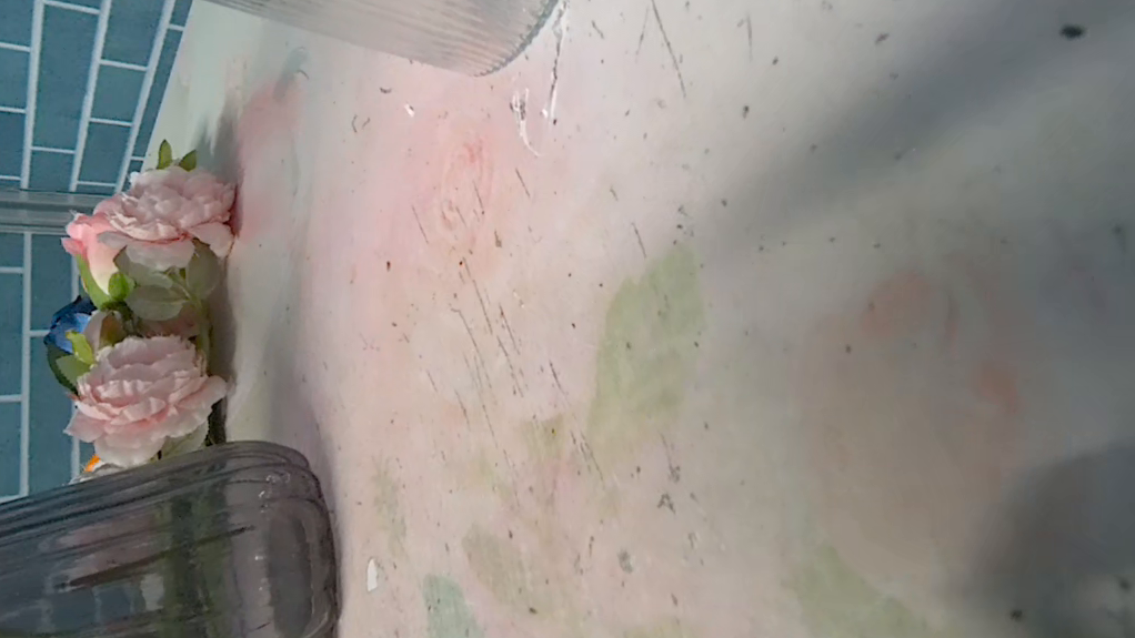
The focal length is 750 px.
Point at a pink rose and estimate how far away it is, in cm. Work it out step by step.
Pixel: (148, 224)
Endpoints: (138, 174), (162, 269)
Size in the image = sqrt((162 - 138)**2 + (269 - 174)**2) = 98 px
Physical size ~ 5.4 cm
Depth = focal length * physical size / size in the image = 750 * 5.4 / 98 = 41.3 cm
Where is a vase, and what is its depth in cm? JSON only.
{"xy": [119, 608], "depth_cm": 27.4}
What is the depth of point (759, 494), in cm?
13.8
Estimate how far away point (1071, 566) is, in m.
0.10
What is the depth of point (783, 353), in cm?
13.4
